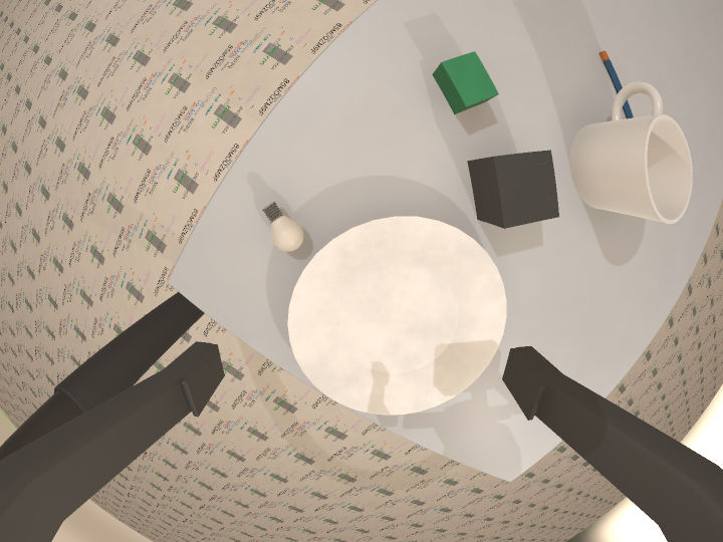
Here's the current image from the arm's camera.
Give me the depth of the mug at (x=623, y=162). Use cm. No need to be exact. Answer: 14 cm
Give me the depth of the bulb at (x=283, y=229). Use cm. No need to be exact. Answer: 20 cm
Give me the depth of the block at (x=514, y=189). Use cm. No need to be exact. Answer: 17 cm
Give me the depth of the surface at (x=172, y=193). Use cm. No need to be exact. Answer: 87 cm
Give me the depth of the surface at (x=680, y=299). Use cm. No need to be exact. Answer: 105 cm
